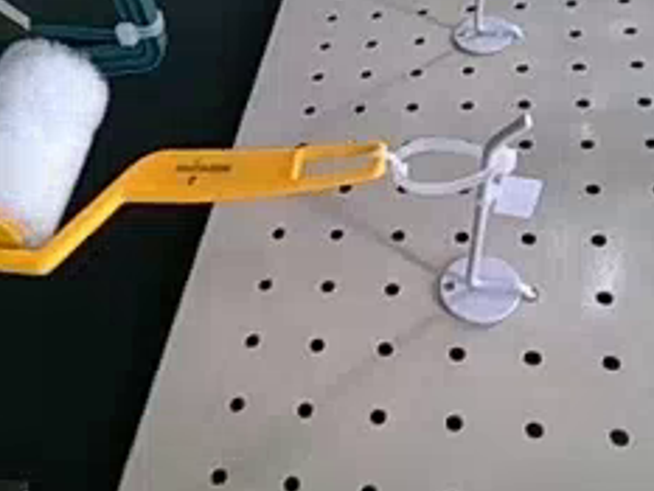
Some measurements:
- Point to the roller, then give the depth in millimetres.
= (150, 175), 213 millimetres
